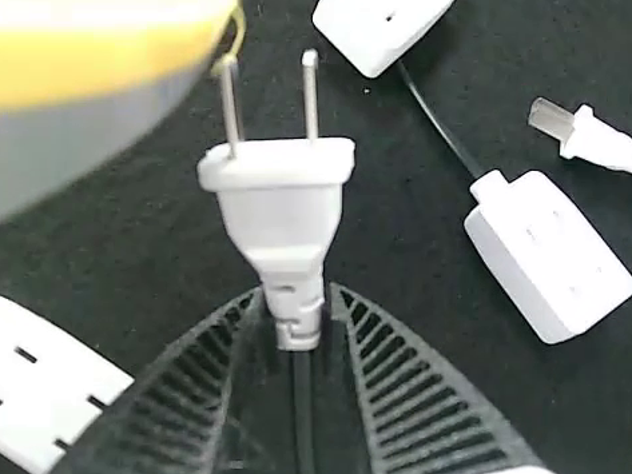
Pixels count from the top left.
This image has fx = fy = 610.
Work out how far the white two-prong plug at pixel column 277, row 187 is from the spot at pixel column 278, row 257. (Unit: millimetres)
15 mm
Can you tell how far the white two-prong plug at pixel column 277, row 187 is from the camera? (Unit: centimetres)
10.4 cm
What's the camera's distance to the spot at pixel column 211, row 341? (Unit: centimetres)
11.1 cm
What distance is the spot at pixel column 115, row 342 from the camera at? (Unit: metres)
0.177 m
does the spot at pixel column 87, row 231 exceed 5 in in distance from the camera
yes
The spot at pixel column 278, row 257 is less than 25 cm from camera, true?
yes
